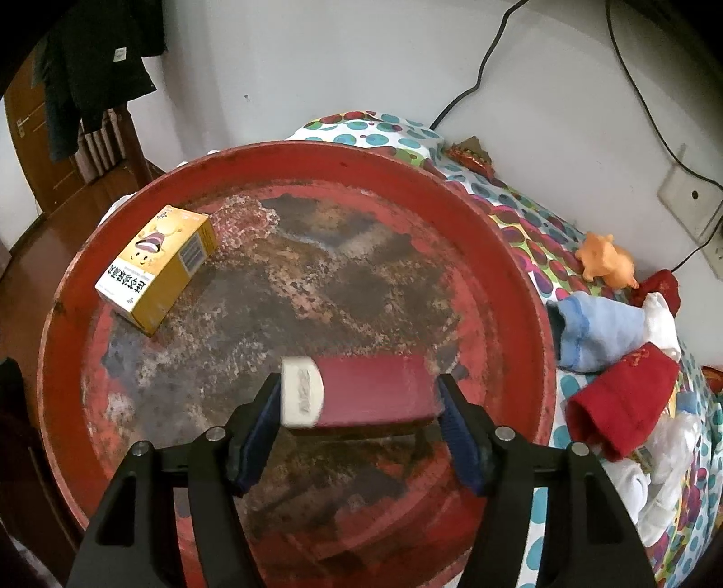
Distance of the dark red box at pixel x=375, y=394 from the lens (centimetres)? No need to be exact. 9
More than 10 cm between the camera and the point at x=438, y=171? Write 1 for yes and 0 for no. 1
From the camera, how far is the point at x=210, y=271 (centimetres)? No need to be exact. 17
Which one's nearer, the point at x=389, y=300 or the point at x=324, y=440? point at x=324, y=440
